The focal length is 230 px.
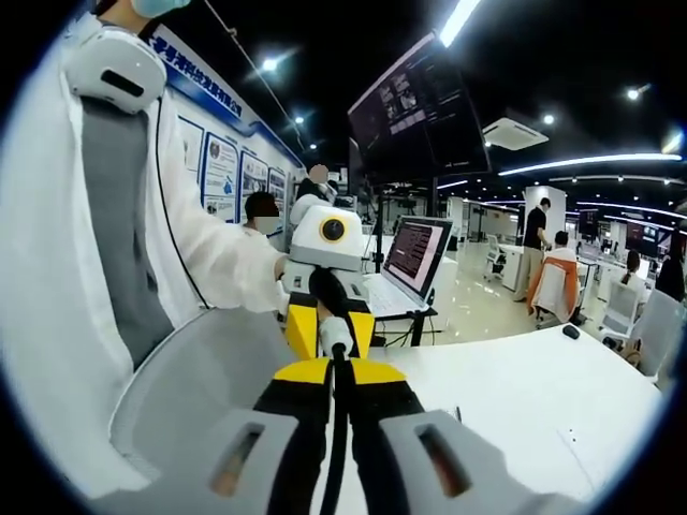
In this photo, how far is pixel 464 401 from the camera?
38.5cm

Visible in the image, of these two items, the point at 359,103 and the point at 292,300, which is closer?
the point at 292,300

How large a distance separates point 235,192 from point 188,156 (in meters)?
0.842

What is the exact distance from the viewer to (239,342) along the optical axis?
14.09 inches

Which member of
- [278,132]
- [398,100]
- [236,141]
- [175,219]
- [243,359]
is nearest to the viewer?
[175,219]

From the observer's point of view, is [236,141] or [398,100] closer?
[398,100]

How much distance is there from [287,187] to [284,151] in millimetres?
661

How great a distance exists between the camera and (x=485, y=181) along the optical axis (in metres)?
4.618

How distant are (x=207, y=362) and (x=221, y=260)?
161 mm

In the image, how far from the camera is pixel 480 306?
9.322 feet

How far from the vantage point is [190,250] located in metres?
0.298

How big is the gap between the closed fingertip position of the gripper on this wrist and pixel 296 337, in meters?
0.042

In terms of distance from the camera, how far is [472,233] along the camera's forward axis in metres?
5.119

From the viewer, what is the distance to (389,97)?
1.754ft

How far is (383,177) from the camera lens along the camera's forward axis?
77.5cm

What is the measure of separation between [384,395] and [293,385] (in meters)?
0.035

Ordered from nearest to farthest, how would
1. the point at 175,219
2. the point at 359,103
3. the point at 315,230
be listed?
the point at 315,230 → the point at 175,219 → the point at 359,103

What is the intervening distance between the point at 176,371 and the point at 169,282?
13.3cm

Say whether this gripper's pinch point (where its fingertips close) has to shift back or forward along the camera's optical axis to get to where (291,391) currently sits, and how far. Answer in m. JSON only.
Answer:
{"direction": "back", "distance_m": 0.052}

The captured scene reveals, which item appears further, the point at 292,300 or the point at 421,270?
the point at 421,270

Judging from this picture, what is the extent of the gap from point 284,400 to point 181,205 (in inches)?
13.80

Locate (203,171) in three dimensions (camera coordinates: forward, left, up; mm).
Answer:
(1586, 1228, 761)

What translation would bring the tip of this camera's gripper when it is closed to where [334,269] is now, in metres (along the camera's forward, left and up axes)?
(0.120, 0.015, 0.049)

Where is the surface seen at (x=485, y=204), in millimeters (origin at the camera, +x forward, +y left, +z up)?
(4942, -3692, 1406)

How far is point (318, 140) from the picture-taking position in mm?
3863

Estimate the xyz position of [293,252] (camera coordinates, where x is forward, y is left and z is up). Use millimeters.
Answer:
(237, 54, 6)

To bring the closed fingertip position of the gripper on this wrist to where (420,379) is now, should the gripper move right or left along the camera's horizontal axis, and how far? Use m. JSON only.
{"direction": "right", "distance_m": 0.187}
